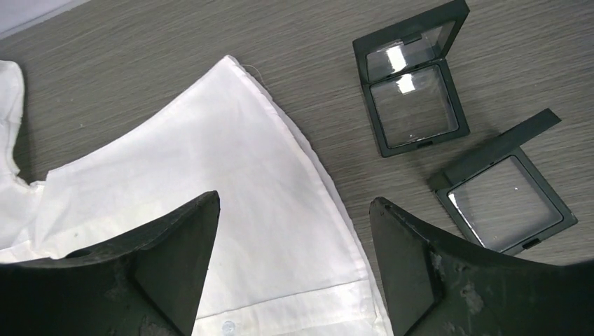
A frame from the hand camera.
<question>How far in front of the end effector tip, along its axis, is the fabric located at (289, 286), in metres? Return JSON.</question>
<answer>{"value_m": 0.008}</answer>
